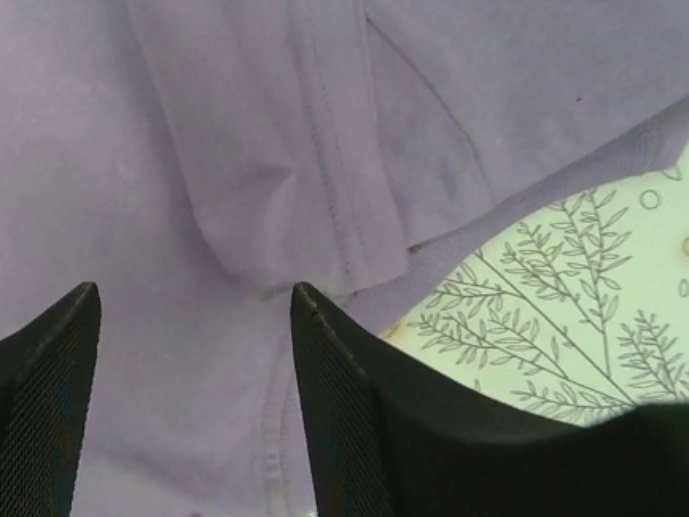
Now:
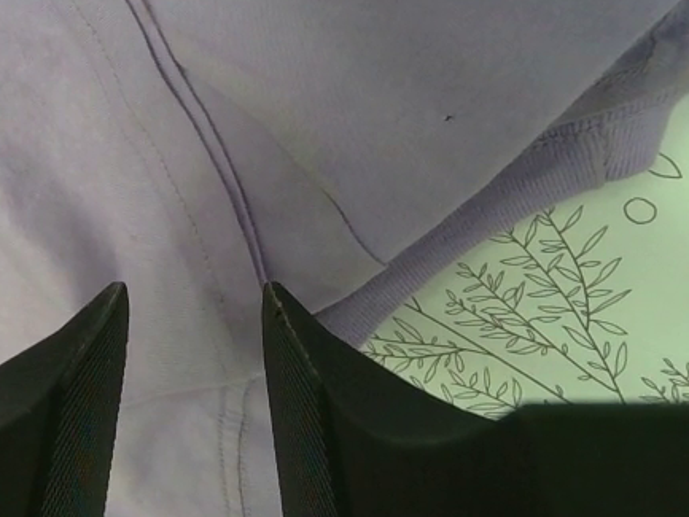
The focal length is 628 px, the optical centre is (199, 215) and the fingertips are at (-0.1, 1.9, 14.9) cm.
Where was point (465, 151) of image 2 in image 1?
[580, 127]
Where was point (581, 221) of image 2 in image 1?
[612, 202]
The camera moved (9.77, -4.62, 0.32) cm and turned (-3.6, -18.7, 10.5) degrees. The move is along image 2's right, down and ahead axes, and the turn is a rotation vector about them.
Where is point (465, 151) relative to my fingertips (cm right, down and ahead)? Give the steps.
In image 1: (580, 127)
Lens distortion: small
Corrected for the turn = (580, 127) rotated by (3.6, 18.7, -10.5) degrees = (917, -64)
Disparity in x = 917 - 465 = 452 px
Pixels from centre = 917 - 199 = 718 px
Depth = (focal length * move right - pixels from centre * move ahead) / disparity = (628 * 9.77 - 718 * 0.32) / 452 = (6135.56 - 229.76) / 452 = 5905.8 / 452 = 13.1 cm
Right of the camera = (x - centre x) * depth / focal length = (465 - 199) * 13.1 / 628 = 5.5 cm
Down from the camera = (y - centre y) * depth / focal length = (151 - 215) * 13.1 / 628 = -1.3 cm
From the fingertips = (right, down, depth) - fingertips = (5.5, -1.3, 13.1) - (-0.1, 1.9, 14.9) = (5.6, -3.2, -1.8) cm
Is that point where the fingertips would close? no
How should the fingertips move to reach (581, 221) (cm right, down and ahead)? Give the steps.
In image 1: (612, 202)
Lens distortion: small
Corrected for the turn = (612, 202) rotated by (3.6, 18.7, -10.5) degrees = (990, 24)
Disparity in x = 990 - 581 = 409 px
Pixels from centre = 990 - 199 = 791 px
Depth = (focal length * move right - pixels from centre * move ahead) / disparity = (628 * 9.77 - 791 * 0.32) / 409 = (6135.56 - 253.12) / 409 = 5882.44 / 409 = 14.4 cm
Right of the camera = (x - centre x) * depth / focal length = (581 - 199) * 14.4 / 628 = 8.8 cm
Down from the camera = (y - centre y) * depth / focal length = (221 - 215) * 14.4 / 628 = 0.1 cm
From the fingertips = (right, down, depth) - fingertips = (8.8, 0.1, 14.4) - (-0.1, 1.9, 14.9) = (8.9, -1.8, -0.5) cm
Is that point where the fingertips would close? no
